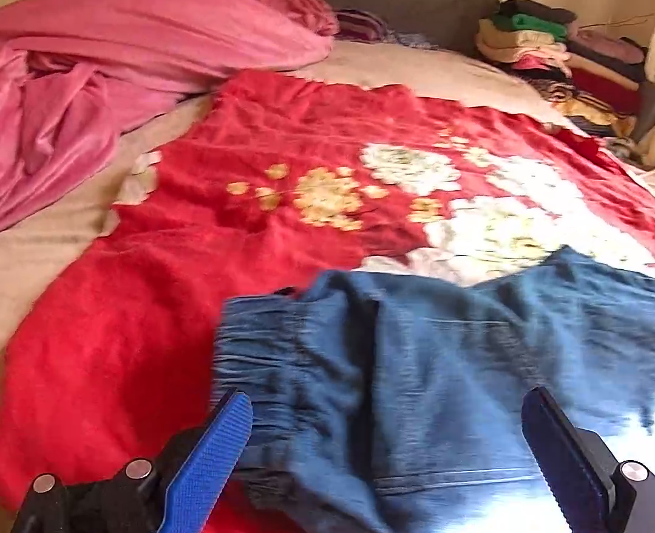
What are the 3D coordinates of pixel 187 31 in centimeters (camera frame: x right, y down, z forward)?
(-26.0, -41.2, 53.2)

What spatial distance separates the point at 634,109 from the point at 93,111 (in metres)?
2.281

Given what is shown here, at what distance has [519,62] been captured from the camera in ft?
4.745

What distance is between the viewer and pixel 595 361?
0.206 metres

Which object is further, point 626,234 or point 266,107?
point 266,107

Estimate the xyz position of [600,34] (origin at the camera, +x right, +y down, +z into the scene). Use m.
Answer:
(1.488, -1.415, 1.423)

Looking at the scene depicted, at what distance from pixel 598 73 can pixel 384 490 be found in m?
2.143

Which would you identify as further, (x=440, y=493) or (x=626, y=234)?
(x=626, y=234)

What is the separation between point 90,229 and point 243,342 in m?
0.259

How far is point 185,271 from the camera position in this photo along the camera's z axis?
0.250 metres

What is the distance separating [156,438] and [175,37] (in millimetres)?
619

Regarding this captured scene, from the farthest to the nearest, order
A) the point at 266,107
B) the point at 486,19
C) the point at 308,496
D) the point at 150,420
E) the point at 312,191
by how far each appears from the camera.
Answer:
1. the point at 486,19
2. the point at 266,107
3. the point at 312,191
4. the point at 150,420
5. the point at 308,496

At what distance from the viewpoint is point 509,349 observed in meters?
0.204

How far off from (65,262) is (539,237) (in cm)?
45.2

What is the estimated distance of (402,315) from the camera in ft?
0.612

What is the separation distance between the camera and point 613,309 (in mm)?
228

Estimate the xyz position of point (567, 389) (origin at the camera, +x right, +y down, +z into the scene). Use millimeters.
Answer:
(144, 74, 183)

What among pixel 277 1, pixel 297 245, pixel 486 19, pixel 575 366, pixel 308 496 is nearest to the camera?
pixel 308 496

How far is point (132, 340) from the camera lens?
0.676ft

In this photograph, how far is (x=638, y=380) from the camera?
0.647 feet

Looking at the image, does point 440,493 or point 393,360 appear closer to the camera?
point 440,493

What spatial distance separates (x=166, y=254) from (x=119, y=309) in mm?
58

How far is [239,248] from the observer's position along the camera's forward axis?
0.929 feet
